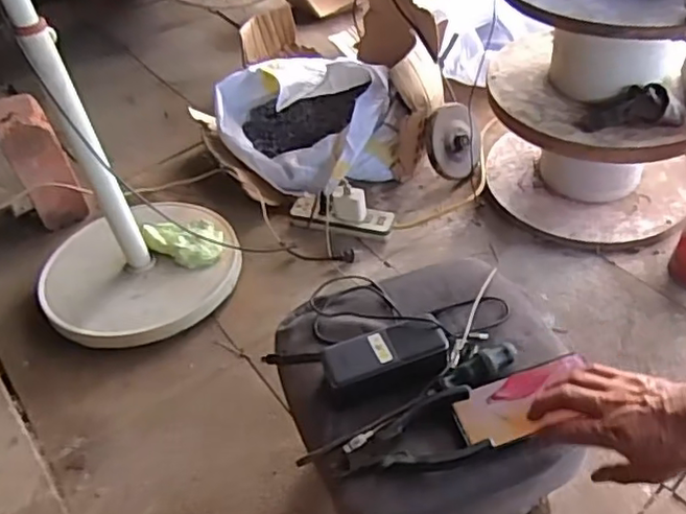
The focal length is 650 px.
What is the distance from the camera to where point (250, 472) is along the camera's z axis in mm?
905

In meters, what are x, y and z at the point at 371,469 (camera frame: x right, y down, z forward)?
(0.030, 0.205, 0.620)

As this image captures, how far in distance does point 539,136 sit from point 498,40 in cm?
63.4

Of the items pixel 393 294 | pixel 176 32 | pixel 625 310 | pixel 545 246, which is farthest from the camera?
pixel 176 32

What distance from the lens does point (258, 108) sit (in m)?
1.434

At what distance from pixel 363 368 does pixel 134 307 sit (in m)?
0.568

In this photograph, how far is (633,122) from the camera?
0.962 metres

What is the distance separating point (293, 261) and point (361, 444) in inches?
22.12

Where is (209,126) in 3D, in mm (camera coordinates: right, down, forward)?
(-270, -272, 1415)

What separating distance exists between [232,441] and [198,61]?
1.163 metres

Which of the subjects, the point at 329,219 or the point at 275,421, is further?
the point at 329,219

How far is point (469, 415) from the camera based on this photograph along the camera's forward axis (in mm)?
655

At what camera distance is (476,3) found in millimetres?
1557

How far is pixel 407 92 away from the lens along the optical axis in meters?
1.201

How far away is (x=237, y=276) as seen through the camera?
1.144 m

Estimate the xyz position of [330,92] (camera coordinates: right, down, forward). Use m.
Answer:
(-0.019, -0.351, 1.408)

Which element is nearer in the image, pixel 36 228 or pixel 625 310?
pixel 625 310

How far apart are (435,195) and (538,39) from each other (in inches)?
13.87

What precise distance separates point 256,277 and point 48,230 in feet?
1.492

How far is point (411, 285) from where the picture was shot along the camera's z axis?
31.14 inches

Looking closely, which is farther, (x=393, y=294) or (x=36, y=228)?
(x=36, y=228)

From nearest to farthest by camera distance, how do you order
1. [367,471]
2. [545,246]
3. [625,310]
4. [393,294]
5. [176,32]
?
[367,471] < [393,294] < [625,310] < [545,246] < [176,32]

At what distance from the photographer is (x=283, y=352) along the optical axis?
0.753m
